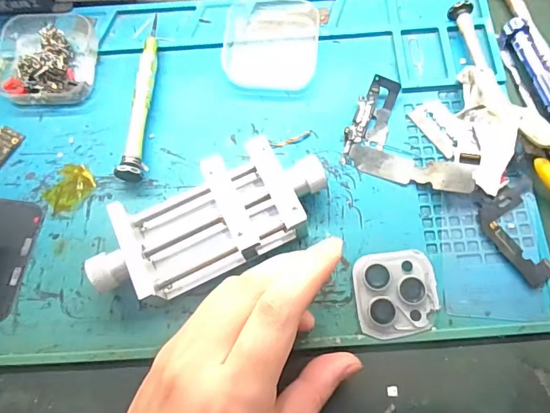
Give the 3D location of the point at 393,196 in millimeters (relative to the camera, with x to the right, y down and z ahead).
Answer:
(73, -6, 267)

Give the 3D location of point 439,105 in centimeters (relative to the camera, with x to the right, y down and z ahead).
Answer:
(10.8, -6.6, 28.3)

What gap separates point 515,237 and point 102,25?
0.312 m

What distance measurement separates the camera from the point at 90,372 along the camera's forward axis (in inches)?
9.86

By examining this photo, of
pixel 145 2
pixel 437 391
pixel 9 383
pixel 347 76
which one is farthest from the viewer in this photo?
pixel 145 2

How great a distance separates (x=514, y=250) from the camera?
248 millimetres

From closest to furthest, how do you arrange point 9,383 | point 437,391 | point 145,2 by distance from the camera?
1. point 437,391
2. point 9,383
3. point 145,2

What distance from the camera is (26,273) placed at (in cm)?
27.4

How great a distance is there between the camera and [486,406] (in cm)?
22.5

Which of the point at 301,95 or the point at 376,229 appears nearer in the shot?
the point at 376,229

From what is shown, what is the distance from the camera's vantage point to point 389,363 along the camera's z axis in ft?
0.777

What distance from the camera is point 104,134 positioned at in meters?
0.305

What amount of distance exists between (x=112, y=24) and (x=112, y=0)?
0.95 inches

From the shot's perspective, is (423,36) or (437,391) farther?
(423,36)

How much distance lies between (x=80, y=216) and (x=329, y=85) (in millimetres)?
181

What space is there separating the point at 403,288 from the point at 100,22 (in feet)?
0.907

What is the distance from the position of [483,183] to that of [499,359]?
0.100 m

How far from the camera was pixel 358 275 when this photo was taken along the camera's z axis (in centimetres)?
24.9

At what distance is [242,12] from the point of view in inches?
12.63

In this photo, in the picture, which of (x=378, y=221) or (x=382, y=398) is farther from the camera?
(x=378, y=221)

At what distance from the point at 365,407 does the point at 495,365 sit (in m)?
0.074

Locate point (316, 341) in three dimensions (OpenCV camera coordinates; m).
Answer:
(0.023, 0.074, 0.242)

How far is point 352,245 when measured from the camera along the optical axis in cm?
25.9
